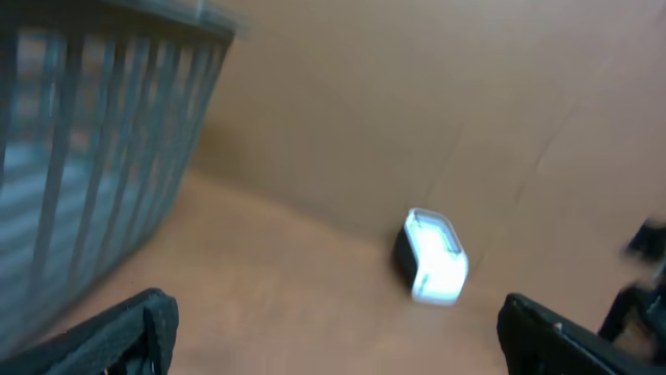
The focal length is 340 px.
The axial distance from the jaws to the grey slatted basket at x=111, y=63 is 13.3 cm.
The lateral and vertical move bringing the gripper in line with the grey slatted basket is 12.7 cm to the left and 5.2 cm up.
